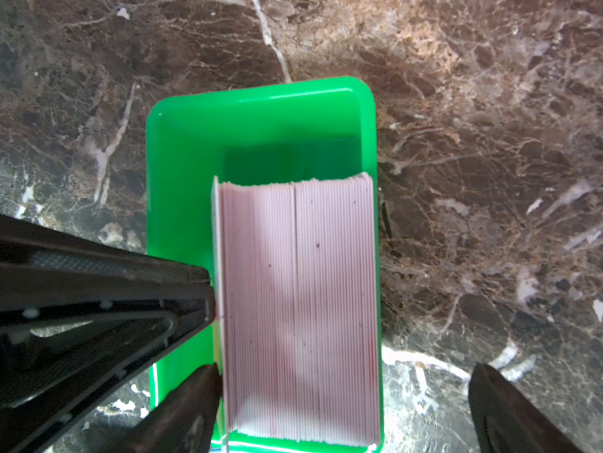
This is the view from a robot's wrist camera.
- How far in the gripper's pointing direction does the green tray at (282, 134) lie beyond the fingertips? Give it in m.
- 0.079 m.
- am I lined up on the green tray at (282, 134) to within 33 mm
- no
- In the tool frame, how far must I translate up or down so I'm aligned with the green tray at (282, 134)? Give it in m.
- Up: 0.057 m.
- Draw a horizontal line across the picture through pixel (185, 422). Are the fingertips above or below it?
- Above.
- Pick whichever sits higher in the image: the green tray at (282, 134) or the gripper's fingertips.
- The green tray at (282, 134).
